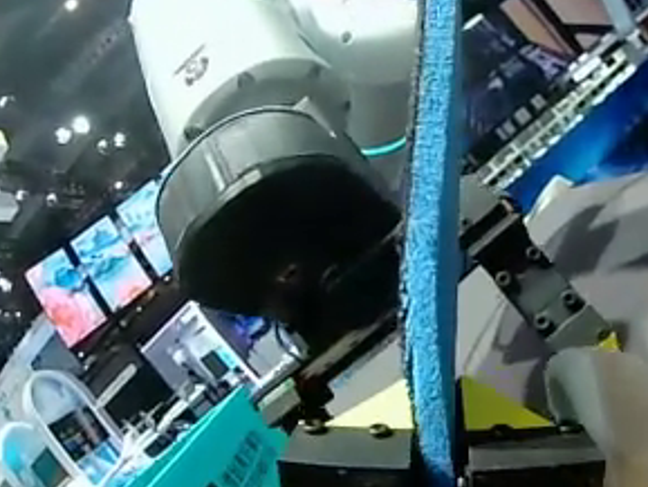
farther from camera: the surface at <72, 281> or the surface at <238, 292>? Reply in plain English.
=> Of the surface at <72, 281> and the surface at <238, 292>, the more distant from the viewpoint is the surface at <72, 281>.
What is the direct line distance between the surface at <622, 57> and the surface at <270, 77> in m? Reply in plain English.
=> Measured in 3D, the distance from the surface at <622, 57> to the surface at <270, 77> is 2.63 m.
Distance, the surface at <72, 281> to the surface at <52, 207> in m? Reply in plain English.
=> Going straight from the surface at <72, 281> to the surface at <52, 207> covers 1.03 m.
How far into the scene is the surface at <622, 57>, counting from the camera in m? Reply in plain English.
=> The camera sees the surface at <622, 57> at a depth of 2.06 m.
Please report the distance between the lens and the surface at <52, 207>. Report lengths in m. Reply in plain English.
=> From the viewpoint of this photo, the surface at <52, 207> is 5.92 m away.
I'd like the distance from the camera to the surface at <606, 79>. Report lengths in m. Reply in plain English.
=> From the look of it, the surface at <606, 79> is 2.08 m from the camera.
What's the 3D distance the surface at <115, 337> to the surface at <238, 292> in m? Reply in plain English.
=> The surface at <115, 337> and the surface at <238, 292> sit about 6.53 m from each other.
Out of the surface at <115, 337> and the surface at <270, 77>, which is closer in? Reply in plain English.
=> Between the surface at <115, 337> and the surface at <270, 77>, the one closer to the camera is the surface at <270, 77>.
